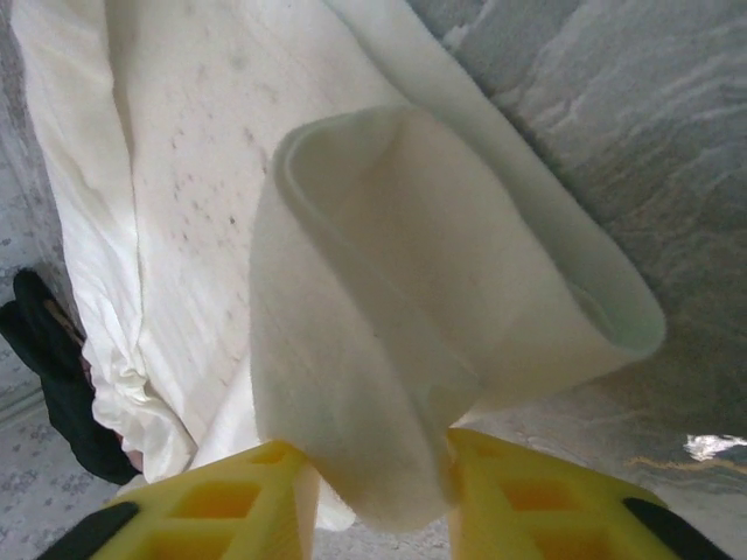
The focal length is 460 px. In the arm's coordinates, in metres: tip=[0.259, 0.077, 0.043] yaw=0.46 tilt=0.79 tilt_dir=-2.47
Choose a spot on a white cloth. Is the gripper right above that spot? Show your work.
White cloth: pixel (418, 298)
Spot straight below the gripper: (465, 374)
Gap right in the image ~ -0.002 m
Gap up in the image ~ 0.031 m
Image right, in the arm's axes = (cos(yaw), sin(yaw)) = (cos(0.46), sin(0.46)) = (0.896, 0.444)
Image up, in the arm's axes = (-sin(yaw), cos(yaw)) = (-0.444, 0.896)
Move = gap right * image right + gap up * image up = -0.002 * (0.896, 0.444) + 0.031 * (-0.444, 0.896) = (-0.016, 0.027) m
Goal = tip + move = (0.259, 0.077) + (-0.016, 0.027) = (0.243, 0.104) m
Length of the move = sqrt((-0.016)**2 + 0.027**2) = 0.031 m
Lined up (within 0.02 m)? 0.031 >= 0.02, so no
